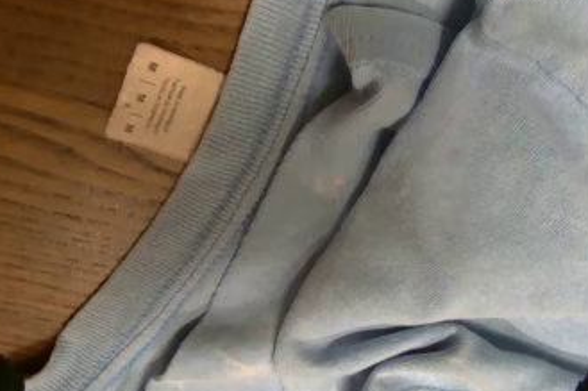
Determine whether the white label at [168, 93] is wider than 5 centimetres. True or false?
False
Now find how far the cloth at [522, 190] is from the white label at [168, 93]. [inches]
3.6
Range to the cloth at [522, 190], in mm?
144
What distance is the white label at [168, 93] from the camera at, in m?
0.146
